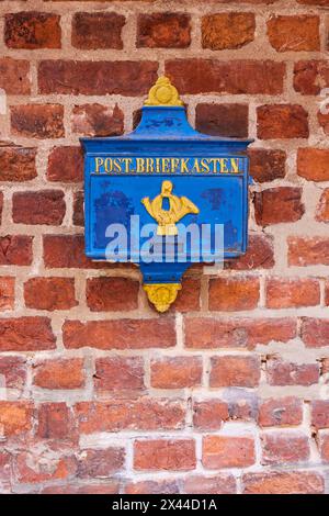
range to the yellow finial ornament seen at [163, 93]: 1.77 m
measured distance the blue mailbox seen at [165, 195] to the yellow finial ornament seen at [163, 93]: 0.21 m
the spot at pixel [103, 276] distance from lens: 1.85 m
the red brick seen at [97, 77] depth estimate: 1.81 m
